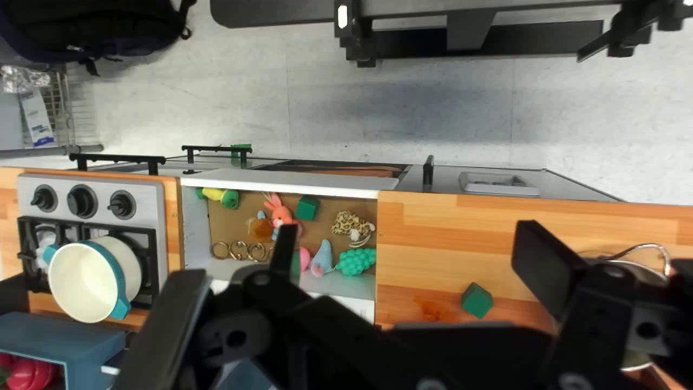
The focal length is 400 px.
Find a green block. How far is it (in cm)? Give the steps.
Location: (477, 299)
Endpoints: (469, 312), (485, 289)
Size in the image = √((485 - 469)² + (312 - 289)²) = 28 px
Physical size ≈ 3.6 cm
Distance from the camera = focal length · physical size / size in the image = 400 · 3.6 / 28 = 51.4 cm
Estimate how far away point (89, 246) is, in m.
0.58
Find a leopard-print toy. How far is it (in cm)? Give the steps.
Location: (352, 226)
Endpoints: (335, 219), (370, 234)
Size in the image = √((370 - 335)² + (234 - 219)²) = 38 px
Physical size ≈ 6.4 cm
Distance from the camera = focal length · physical size / size in the image = 400 · 6.4 / 38 = 67.4 cm
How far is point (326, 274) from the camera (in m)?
0.67
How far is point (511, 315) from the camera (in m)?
0.52
